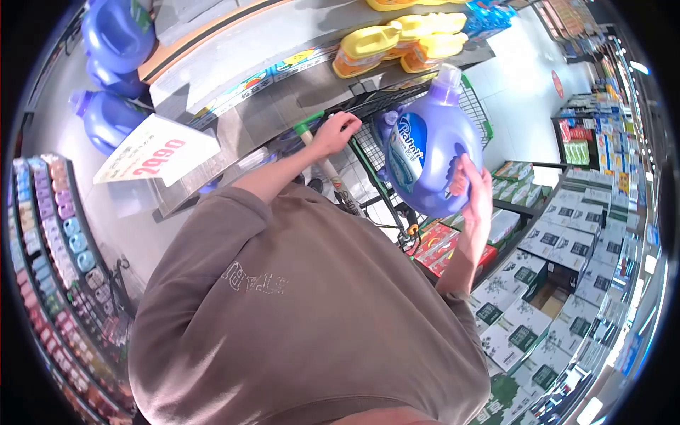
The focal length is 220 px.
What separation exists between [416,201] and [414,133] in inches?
5.43

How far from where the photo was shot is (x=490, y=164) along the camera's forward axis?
160.2cm

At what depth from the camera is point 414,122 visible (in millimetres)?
364

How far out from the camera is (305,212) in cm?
41.1

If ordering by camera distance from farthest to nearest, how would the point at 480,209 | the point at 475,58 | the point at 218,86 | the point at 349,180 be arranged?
the point at 349,180
the point at 475,58
the point at 218,86
the point at 480,209

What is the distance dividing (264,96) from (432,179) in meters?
0.50

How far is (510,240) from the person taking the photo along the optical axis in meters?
1.02

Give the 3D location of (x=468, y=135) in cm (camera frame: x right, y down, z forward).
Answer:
(20.2, -11.9, 29.4)

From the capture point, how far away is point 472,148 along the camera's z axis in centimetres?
29.2

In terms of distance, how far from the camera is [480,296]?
0.78m

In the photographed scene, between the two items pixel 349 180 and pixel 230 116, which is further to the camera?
pixel 349 180

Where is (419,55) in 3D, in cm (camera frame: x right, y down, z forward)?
(22.3, -44.5, 48.4)

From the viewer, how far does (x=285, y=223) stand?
1.158 ft

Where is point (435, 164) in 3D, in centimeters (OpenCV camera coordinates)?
(16.7, -8.2, 36.0)

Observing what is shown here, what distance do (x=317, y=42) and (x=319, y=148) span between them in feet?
0.88

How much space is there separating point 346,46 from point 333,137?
23.3 cm

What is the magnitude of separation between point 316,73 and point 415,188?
0.44m

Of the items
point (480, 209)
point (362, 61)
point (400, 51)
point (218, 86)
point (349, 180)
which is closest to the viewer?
point (480, 209)

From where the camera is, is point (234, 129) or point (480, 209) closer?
point (480, 209)

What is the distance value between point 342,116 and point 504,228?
114.9 cm

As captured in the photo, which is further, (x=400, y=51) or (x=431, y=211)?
(x=400, y=51)

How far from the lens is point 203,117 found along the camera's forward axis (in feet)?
1.54

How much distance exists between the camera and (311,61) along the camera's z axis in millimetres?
513
